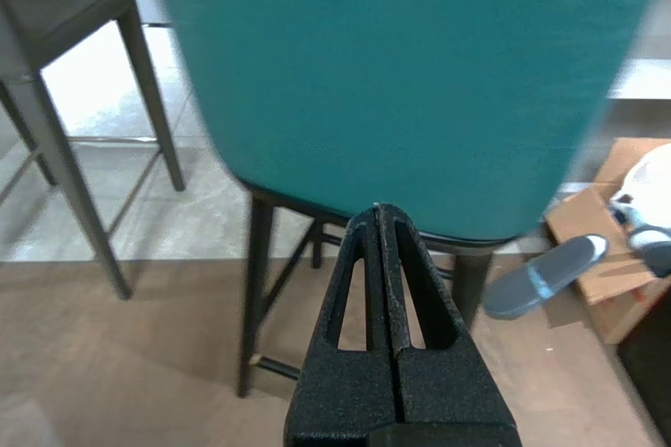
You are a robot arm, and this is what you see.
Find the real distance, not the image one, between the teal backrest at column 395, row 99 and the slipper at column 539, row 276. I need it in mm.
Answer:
781
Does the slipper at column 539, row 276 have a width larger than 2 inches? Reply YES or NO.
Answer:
YES
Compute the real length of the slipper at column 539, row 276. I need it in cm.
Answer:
29.7
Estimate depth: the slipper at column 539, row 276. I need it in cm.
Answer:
95.2
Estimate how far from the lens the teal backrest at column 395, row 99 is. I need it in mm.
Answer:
305
